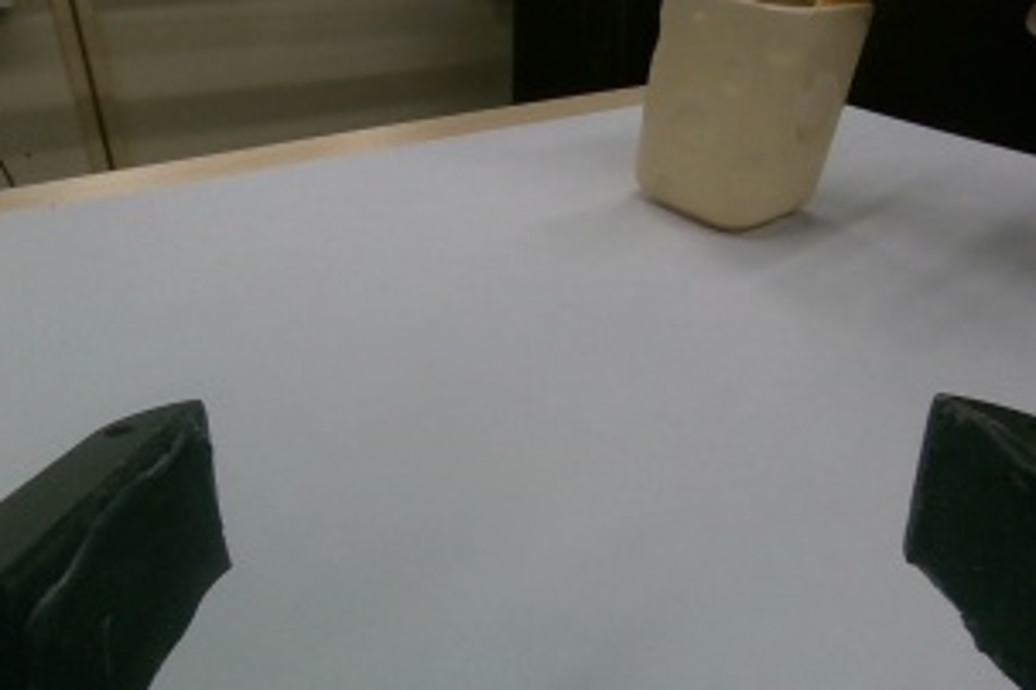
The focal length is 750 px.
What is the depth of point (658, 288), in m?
0.334
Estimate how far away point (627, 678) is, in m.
0.176
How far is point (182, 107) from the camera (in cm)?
140.8
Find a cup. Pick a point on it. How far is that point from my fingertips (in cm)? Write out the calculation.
Where the fingertips would meet: at (553, 429), depth ≈ 11.4 cm
Cup: at (753, 66), depth ≈ 34.0 cm
Ahead = object depth - fingertip depth = 34.0 - 11.4 = 22.6 cm
Right of the fingertips ≈ 11.2 cm
Down from the fingertips ≈ -15.2 cm
Distance = √(ahead² + right² + down²) = √(22.6² + 11.2² + (-15.2)²) = 29.4 cm
